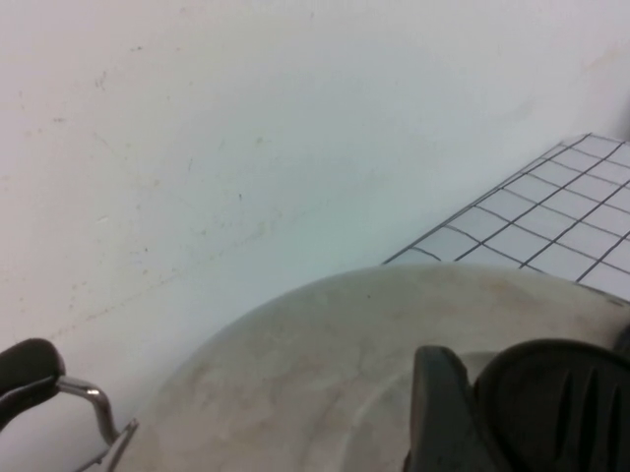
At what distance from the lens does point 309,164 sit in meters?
0.435

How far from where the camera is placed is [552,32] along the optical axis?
614 mm

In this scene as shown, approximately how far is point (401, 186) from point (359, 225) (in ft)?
0.188

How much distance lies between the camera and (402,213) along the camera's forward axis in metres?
0.558

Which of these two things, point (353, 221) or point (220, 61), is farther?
point (353, 221)

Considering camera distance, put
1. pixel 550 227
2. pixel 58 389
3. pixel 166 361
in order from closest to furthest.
pixel 58 389
pixel 166 361
pixel 550 227

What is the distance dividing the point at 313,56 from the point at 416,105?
140 mm

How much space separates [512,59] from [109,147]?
1.388 feet

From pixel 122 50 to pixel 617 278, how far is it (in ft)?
1.758

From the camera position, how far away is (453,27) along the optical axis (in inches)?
19.51

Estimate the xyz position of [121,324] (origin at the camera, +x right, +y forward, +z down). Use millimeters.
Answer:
(-115, 361, 48)

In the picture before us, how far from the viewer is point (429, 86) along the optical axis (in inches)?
19.87

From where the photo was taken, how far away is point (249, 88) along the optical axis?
1.196 feet

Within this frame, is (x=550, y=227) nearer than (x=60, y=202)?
No

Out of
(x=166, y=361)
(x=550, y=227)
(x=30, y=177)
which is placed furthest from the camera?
(x=550, y=227)

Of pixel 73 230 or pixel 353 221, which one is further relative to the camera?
pixel 353 221

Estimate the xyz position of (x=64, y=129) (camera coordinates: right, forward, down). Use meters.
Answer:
(-0.119, 0.290, -0.056)

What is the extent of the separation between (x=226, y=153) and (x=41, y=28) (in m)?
0.130

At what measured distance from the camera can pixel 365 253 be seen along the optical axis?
21.31 inches

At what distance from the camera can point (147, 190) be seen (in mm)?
337

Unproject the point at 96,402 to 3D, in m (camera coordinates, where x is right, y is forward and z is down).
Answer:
(-0.073, 0.203, 0.054)

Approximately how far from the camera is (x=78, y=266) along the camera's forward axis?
1.062 ft

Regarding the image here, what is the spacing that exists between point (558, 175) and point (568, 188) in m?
0.030
